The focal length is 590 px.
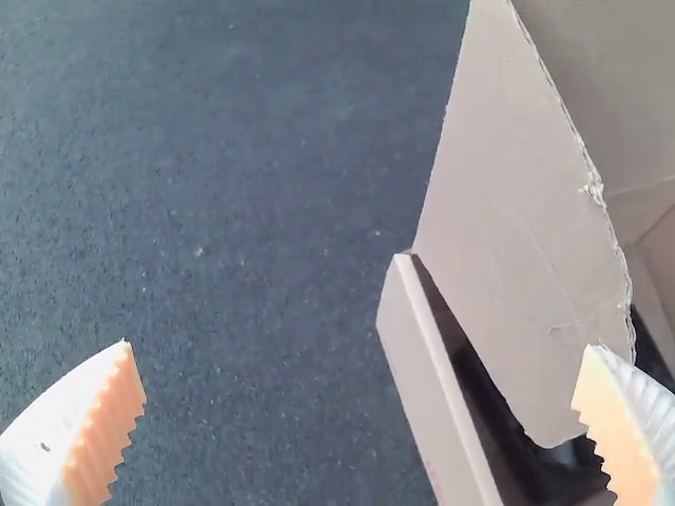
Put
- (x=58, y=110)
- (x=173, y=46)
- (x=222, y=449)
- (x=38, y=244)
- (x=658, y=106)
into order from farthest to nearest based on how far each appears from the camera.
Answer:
(x=173, y=46) → (x=58, y=110) → (x=38, y=244) → (x=222, y=449) → (x=658, y=106)

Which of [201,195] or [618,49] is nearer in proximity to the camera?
[618,49]

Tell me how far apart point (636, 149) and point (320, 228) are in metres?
0.168

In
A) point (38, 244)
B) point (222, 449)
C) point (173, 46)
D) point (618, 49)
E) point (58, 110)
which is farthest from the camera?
point (173, 46)

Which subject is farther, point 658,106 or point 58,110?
point 58,110

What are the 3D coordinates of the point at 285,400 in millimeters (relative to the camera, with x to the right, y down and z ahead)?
(-38, 67, 276)

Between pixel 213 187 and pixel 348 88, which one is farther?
pixel 348 88

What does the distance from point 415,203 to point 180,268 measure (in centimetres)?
13.1

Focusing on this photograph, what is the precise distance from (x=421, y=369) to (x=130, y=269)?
0.545 feet

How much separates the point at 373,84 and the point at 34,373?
0.264 meters

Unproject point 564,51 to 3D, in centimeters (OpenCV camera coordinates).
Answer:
(6.9, -7.3, 17.8)

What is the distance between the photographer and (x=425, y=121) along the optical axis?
0.339 metres

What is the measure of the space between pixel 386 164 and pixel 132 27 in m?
0.207

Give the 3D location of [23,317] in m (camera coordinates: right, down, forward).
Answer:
(-0.191, 0.031, 0.272)

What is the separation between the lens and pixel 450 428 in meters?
0.202

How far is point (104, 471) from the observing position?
0.325ft

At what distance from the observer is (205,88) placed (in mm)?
332

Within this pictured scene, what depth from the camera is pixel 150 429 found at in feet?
0.861

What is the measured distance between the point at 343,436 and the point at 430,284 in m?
0.102

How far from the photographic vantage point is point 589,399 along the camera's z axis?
0.120 meters

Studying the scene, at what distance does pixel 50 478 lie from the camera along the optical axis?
79 millimetres

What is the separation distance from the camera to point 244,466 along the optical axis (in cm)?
26.3

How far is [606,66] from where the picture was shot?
18.8cm
